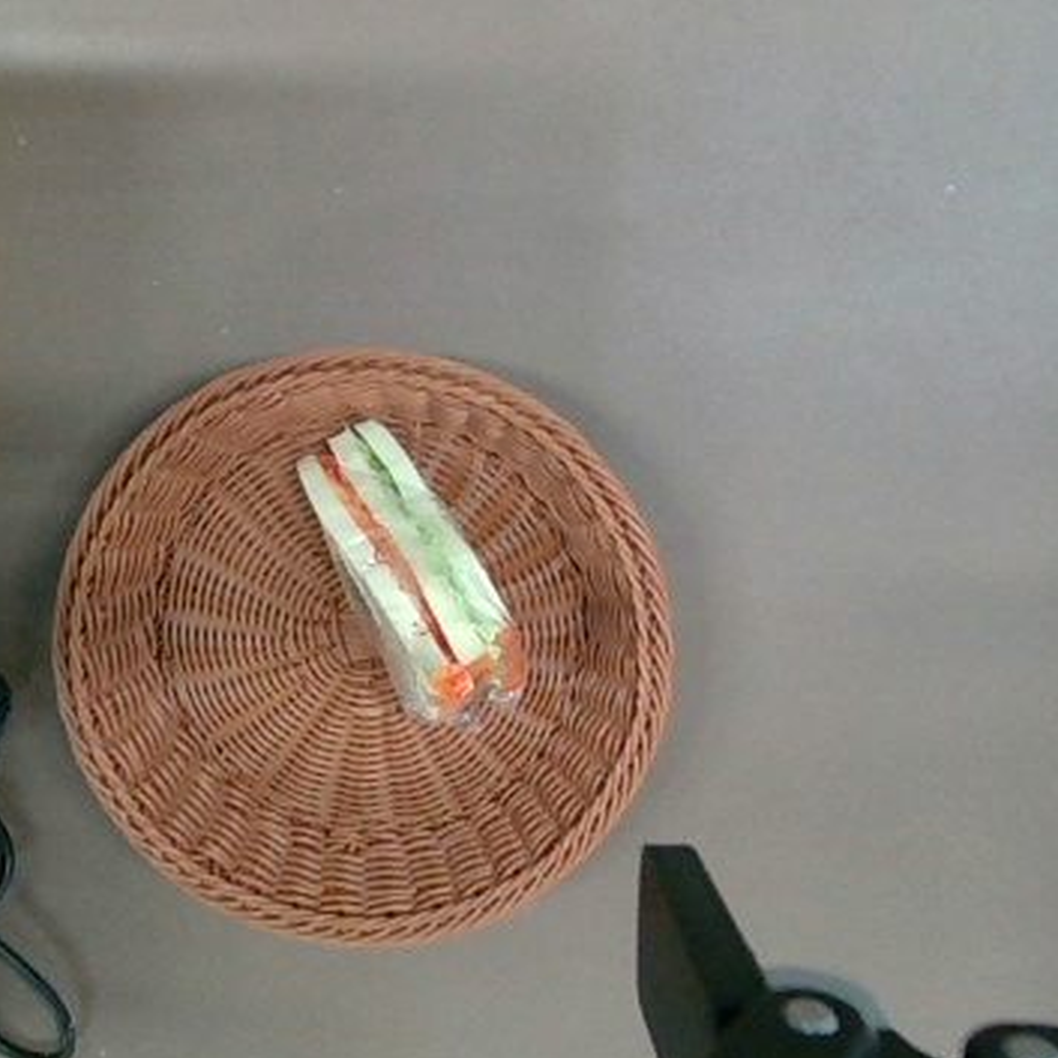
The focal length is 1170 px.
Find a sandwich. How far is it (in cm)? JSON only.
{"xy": [415, 573], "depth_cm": 50.9}
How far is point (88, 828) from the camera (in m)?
0.619
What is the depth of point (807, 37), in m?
0.576
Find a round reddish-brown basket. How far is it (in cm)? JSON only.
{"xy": [229, 675], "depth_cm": 59.8}
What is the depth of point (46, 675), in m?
0.610
